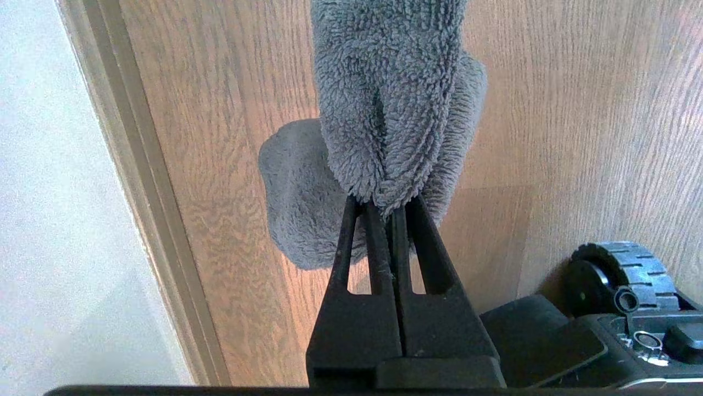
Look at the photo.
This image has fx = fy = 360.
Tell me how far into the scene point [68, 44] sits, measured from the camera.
about 33.6 centimeters
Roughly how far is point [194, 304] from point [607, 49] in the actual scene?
about 63.9 centimeters
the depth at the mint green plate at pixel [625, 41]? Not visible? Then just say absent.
absent
